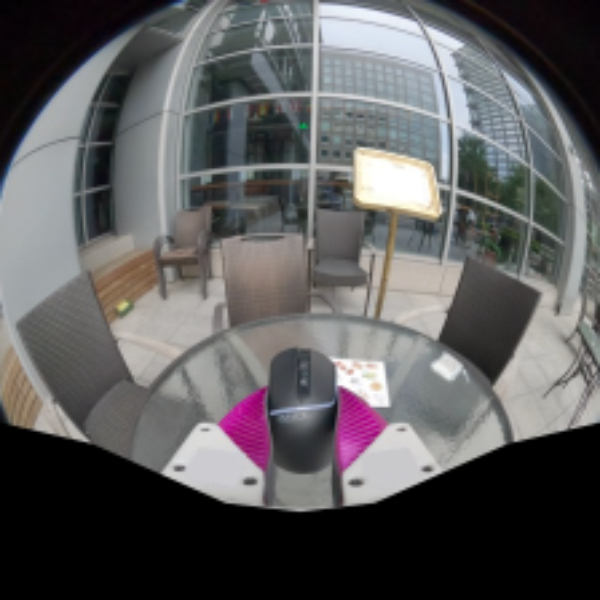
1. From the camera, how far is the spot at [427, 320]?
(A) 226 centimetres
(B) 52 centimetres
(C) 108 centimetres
A
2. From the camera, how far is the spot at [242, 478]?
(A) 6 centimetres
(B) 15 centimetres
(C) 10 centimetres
A
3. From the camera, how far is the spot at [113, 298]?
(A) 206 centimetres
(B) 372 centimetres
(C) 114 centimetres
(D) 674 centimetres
A
